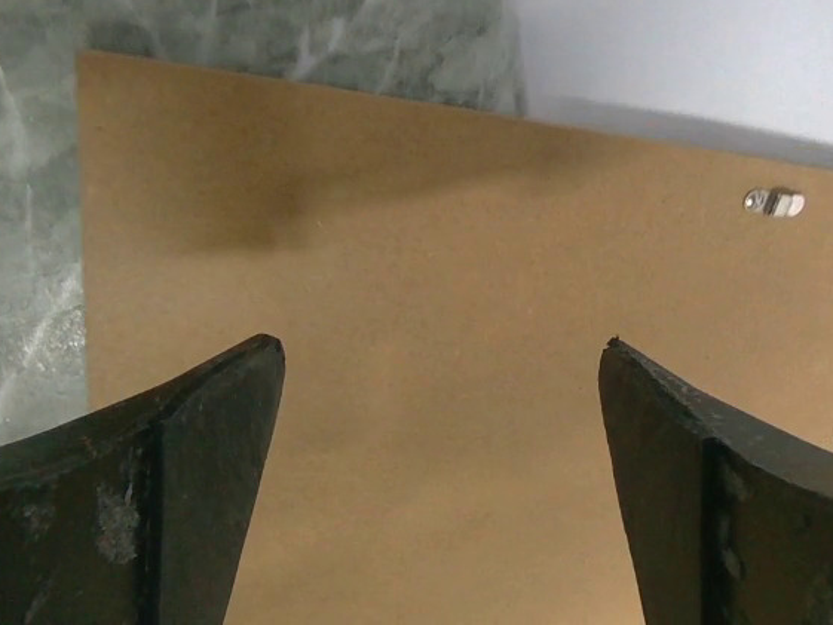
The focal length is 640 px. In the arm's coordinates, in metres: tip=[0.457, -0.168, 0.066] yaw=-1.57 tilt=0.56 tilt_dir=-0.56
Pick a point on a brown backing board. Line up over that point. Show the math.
Brown backing board: at (504, 328)
Where the gripper would land: (392, 268)
Gap right in the picture ≈ 0.036 m
Gap up in the picture ≈ -0.027 m
Picture right, in the arm's axes = (cos(yaw), sin(yaw)) = (cos(-1.57), sin(-1.57)) = (0.001, -1.000)
Picture up, in the arm's axes = (-sin(yaw), cos(yaw)) = (1.000, 0.001)
Move = gap right × picture right + gap up × picture up = 0.036 × (0.001, -1.000) + (-0.027) × (1.000, 0.001) = (-0.027, -0.036) m
Target = tip + move = (0.457, -0.168) + (-0.027, -0.036) = (0.430, -0.204) m
Length of the move = √((-0.027)² + (-0.036)²) = 0.045 m
Lined up before the move (within 0.02 m)? 0.045 ≥ 0.02, so no
